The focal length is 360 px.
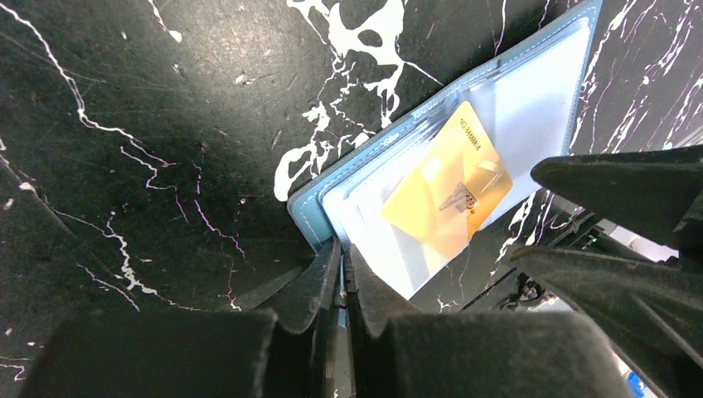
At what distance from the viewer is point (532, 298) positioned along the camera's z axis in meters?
0.380

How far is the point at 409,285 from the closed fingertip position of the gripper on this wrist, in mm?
58

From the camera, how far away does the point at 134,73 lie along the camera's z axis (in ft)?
0.262

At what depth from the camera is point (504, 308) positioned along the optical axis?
1.204 feet

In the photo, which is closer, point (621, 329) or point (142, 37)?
point (142, 37)

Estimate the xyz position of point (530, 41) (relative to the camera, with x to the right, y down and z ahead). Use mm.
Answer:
(78, -68, 149)

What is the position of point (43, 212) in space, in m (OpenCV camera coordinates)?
(-0.072, 0.002, 0.084)

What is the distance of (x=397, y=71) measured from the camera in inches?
4.83

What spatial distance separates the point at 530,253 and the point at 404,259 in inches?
2.22

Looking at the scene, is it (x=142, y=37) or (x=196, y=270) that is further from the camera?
(x=196, y=270)

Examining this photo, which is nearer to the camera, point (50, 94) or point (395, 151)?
point (50, 94)

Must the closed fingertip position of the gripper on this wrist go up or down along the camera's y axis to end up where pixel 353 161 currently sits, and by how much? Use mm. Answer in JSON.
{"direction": "up", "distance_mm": 32}

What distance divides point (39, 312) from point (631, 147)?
426 millimetres

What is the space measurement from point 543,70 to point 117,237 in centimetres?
17.9

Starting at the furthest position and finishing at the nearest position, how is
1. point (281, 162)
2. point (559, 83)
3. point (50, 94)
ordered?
point (559, 83) → point (281, 162) → point (50, 94)

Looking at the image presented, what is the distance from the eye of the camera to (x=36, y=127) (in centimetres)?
7.5

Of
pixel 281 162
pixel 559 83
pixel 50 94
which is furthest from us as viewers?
pixel 559 83

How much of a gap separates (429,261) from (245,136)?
120 millimetres

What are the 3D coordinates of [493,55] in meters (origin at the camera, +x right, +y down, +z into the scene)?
(0.061, -0.061, 0.147)

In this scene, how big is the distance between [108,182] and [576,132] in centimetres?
26.4

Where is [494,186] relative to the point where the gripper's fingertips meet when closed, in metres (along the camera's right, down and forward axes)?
(0.080, -0.026, 0.036)

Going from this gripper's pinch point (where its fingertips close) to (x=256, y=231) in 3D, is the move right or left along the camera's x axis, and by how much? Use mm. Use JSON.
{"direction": "left", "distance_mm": 28}

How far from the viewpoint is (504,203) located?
0.676 ft

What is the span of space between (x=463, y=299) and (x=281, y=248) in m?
0.200

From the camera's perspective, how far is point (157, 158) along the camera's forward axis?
0.093 meters

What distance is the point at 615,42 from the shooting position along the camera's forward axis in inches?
7.89

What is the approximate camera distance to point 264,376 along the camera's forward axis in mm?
35
